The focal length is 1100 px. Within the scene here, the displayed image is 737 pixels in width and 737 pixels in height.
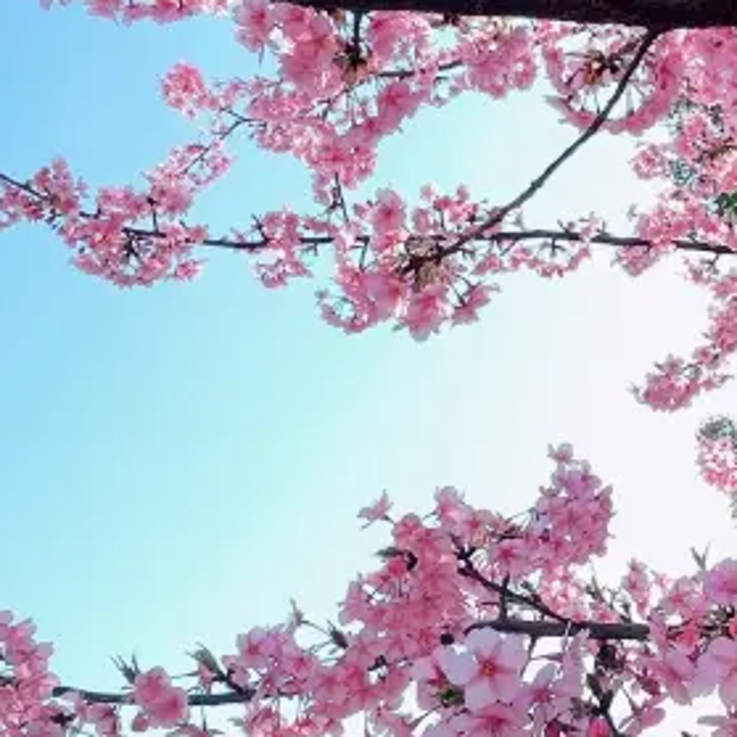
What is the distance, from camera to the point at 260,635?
13.6 ft

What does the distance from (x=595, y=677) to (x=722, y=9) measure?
1.73 m

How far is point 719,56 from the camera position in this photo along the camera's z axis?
162 inches

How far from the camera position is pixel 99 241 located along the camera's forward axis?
19.5ft

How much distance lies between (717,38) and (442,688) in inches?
107

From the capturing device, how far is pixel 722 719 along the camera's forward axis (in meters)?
2.88

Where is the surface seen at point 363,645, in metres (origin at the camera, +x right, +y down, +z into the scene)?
(-0.02, 0.98, 3.88)

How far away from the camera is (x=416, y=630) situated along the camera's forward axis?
12.7 ft

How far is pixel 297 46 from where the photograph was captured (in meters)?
3.41

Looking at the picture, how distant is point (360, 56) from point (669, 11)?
940mm

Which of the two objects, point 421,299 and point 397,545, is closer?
point 397,545

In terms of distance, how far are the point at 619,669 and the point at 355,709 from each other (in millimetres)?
1164

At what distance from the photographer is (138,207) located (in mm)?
5976

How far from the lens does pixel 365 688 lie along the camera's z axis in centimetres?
393

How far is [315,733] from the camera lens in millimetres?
4208

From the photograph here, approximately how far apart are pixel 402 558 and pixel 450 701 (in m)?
1.32

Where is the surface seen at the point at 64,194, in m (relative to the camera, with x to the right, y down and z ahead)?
(-1.59, -0.91, 5.88)

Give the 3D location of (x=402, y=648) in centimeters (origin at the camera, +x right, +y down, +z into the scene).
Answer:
(12, 100, 390)

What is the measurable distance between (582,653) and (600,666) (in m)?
0.31
